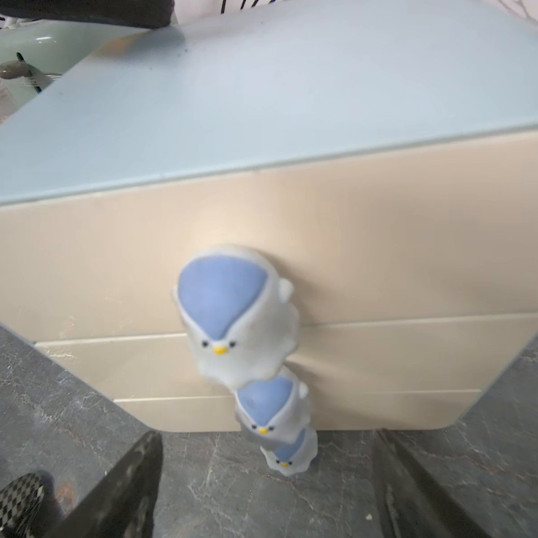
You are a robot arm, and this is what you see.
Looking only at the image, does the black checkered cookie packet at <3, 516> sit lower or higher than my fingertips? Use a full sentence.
In the image, the black checkered cookie packet at <3, 516> appears lower than the fingertips.
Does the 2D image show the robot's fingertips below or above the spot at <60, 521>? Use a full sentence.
In the 2D image, the robot's fingertips are above the spot at <60, 521>.
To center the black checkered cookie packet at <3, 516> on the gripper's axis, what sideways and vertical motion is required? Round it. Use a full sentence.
The in-plane displacement from the gripper axis to the black checkered cookie packet at <3, 516> amounts to 14 centimeters left and 10 centimeters down.
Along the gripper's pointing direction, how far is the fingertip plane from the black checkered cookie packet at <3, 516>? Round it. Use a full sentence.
Counting only the direction the gripper points, the black checkered cookie packet at <3, 516> is ahead of the jaw tips by 3 centimeters.
